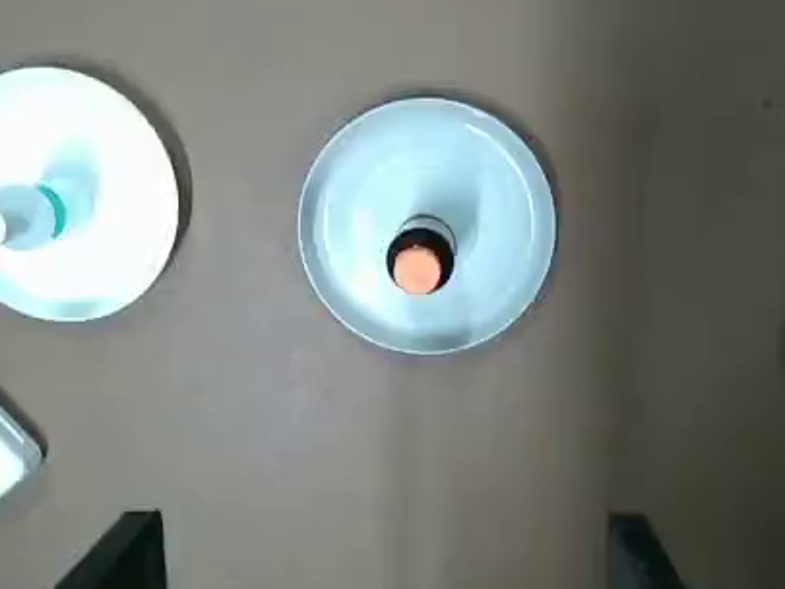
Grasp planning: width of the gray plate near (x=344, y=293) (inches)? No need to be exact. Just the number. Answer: 7
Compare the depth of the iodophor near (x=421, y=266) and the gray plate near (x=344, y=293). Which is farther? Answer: gray plate
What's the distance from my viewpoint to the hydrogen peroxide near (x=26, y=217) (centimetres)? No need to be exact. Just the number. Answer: 50
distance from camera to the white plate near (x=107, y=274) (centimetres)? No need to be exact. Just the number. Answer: 56
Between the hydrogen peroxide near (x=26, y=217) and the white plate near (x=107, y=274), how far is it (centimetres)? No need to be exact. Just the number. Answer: 8
